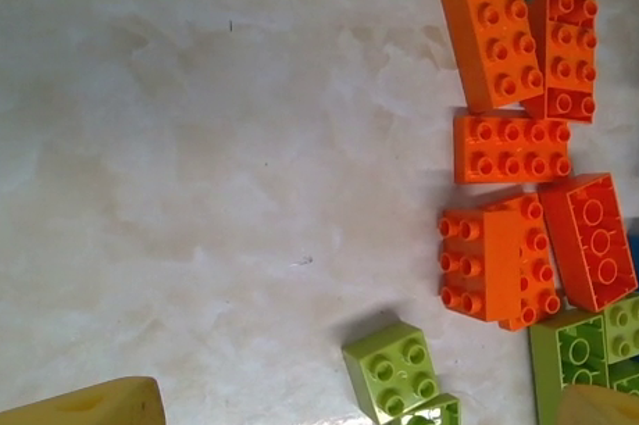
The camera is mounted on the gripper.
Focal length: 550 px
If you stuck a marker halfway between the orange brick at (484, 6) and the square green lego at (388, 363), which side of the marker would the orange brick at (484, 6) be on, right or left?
Right
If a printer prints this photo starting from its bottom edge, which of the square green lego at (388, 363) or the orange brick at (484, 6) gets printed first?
The square green lego
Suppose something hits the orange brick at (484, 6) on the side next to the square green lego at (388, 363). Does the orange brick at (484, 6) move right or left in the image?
Right
